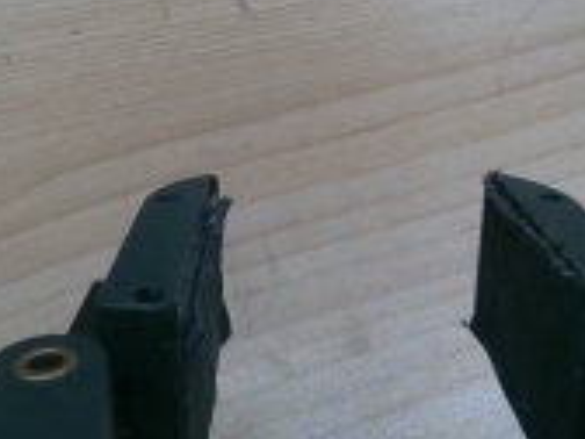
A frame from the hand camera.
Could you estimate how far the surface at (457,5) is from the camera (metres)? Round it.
0.20
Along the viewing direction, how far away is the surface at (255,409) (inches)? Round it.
6
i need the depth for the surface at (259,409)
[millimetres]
149
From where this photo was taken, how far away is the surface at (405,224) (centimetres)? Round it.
17
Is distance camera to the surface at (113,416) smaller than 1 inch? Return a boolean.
false
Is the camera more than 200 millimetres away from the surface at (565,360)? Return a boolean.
false
